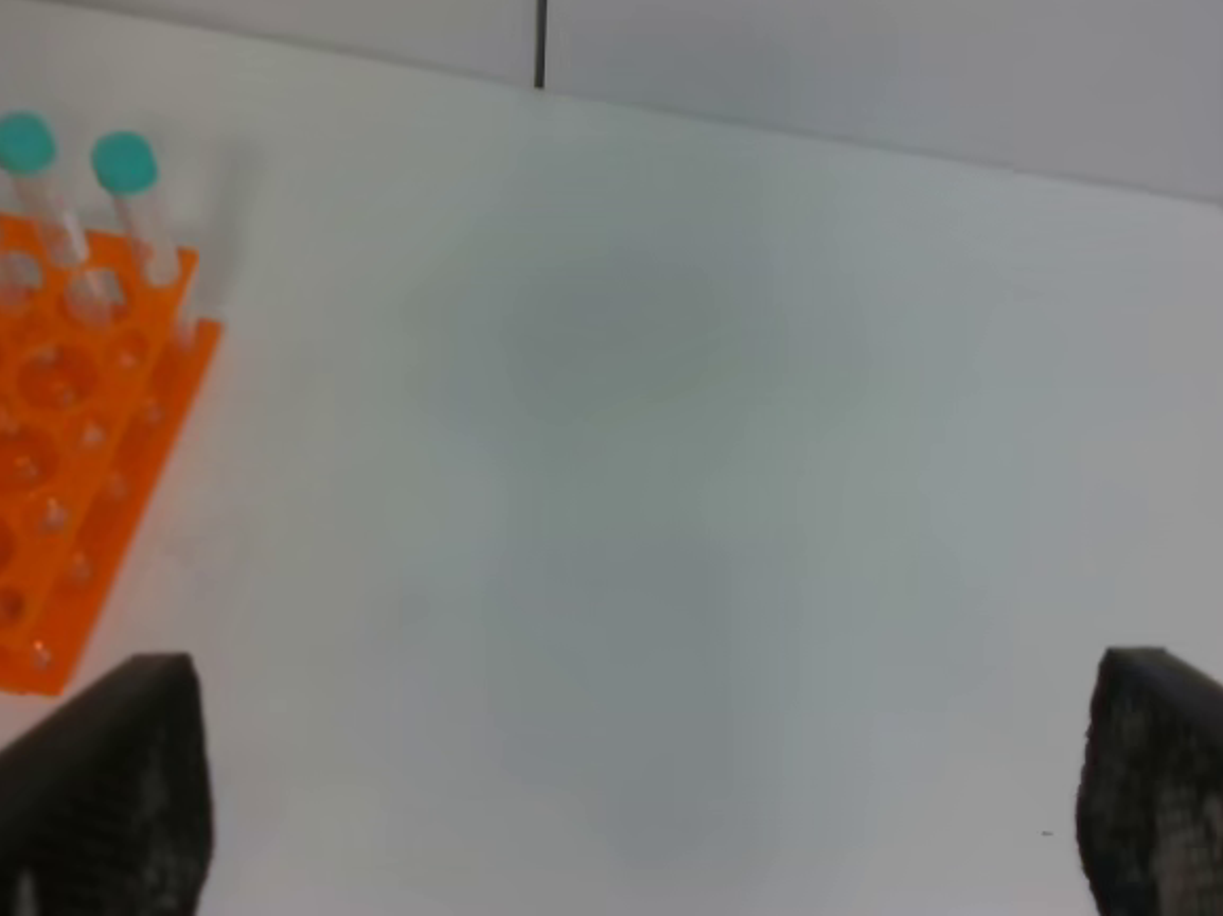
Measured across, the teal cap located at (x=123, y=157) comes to 0.8 inches.
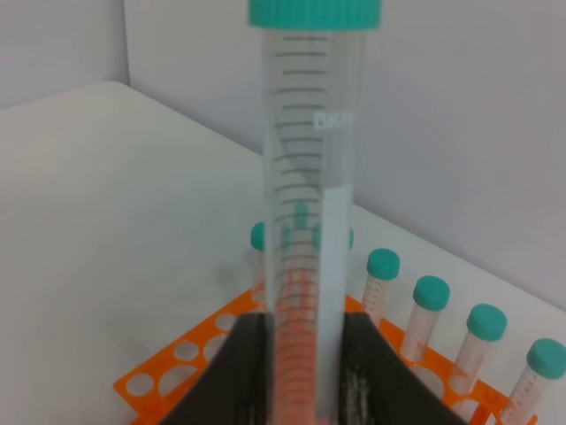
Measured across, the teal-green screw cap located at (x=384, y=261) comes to 0.8 inches.
